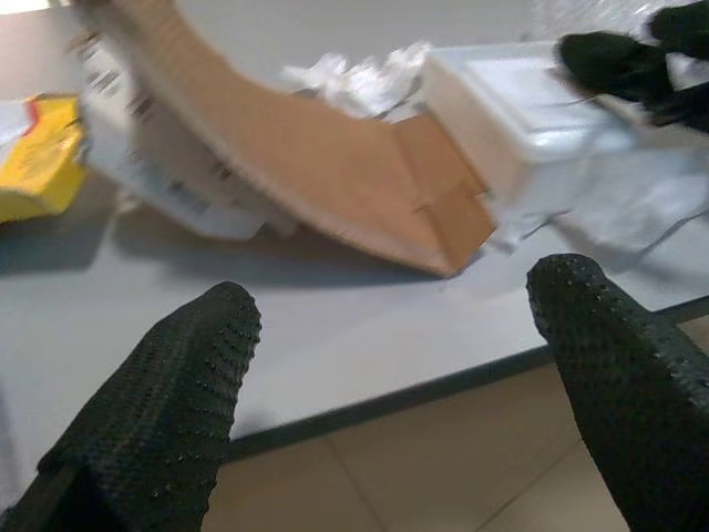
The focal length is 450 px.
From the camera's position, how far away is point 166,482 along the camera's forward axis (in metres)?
0.061

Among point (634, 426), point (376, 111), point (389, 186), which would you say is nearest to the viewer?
point (634, 426)

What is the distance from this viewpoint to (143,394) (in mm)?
61

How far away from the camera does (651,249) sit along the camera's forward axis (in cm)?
20.6

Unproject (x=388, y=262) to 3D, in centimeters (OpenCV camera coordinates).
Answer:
(1.3, -0.2, 20.3)

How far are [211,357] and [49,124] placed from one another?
222 mm

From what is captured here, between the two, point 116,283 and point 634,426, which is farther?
point 116,283

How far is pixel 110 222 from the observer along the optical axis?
0.231 m

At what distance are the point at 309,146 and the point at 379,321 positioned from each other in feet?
0.325

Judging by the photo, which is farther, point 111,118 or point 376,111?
point 376,111

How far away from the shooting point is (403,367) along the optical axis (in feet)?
0.545

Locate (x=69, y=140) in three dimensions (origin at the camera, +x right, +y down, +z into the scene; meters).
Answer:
(-0.130, -0.056, 0.200)

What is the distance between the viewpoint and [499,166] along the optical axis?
0.213 meters

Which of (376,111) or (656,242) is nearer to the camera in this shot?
(656,242)

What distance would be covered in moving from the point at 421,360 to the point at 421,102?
202 mm

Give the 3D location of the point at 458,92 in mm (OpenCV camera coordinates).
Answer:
(55, -96, 249)

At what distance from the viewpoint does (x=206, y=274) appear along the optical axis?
0.666 ft

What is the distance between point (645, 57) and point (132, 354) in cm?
25.6

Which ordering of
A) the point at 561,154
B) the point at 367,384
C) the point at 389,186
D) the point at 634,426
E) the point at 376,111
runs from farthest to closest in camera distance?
the point at 376,111
the point at 389,186
the point at 561,154
the point at 367,384
the point at 634,426

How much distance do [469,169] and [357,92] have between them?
0.104 m

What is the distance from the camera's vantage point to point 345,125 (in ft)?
0.876

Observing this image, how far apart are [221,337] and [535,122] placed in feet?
0.629

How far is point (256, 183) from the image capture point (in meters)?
0.153
